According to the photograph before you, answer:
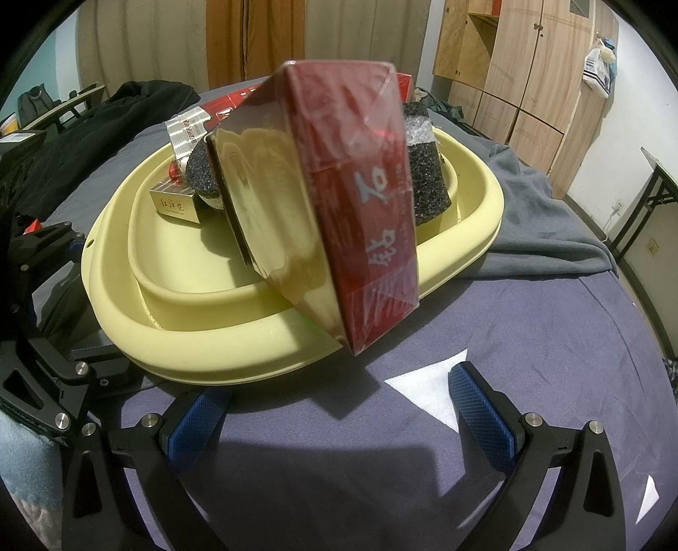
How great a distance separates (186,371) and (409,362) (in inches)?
3.50

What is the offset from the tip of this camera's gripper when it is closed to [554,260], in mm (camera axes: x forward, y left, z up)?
(12, -152, 57)

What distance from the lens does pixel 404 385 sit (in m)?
0.105

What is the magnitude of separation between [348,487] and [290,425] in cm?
3.4

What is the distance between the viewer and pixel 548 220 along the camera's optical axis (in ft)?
0.593

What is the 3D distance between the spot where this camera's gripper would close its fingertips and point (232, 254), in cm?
8.5

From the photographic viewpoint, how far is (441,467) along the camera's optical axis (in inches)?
3.12

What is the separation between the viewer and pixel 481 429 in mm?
73

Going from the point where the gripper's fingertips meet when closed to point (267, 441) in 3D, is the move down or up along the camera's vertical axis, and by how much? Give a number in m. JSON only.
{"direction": "down", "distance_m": 0.023}

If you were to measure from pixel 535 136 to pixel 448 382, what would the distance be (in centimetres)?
183.0

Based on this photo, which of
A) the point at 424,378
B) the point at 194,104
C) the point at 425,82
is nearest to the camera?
the point at 424,378

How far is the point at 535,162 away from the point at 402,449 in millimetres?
1853

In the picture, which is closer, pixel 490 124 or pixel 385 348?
pixel 385 348

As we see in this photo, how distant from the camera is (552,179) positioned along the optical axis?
116.0cm

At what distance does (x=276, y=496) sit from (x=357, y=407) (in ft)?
0.164

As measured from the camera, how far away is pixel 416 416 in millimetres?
95

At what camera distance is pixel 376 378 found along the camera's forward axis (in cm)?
10.7

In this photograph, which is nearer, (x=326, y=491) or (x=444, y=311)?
(x=326, y=491)

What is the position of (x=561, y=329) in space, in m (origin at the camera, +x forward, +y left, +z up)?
(0.113, -0.131, -0.024)

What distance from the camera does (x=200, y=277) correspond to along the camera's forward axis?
0.431ft

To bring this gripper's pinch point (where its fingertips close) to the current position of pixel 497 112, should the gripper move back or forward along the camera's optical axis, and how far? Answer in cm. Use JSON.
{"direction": "forward", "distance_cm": 114.8}

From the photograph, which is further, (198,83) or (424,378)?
(198,83)

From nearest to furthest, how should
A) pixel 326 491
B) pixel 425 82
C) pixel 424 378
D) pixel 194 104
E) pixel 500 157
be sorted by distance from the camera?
pixel 326 491 < pixel 424 378 < pixel 500 157 < pixel 194 104 < pixel 425 82

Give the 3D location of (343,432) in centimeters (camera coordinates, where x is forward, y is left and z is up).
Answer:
(9.2, -0.1, -5.6)

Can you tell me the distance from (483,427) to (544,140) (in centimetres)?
182.1

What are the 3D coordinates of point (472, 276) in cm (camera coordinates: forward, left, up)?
(14.0, -7.7, 0.7)

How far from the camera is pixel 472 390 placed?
0.273 feet
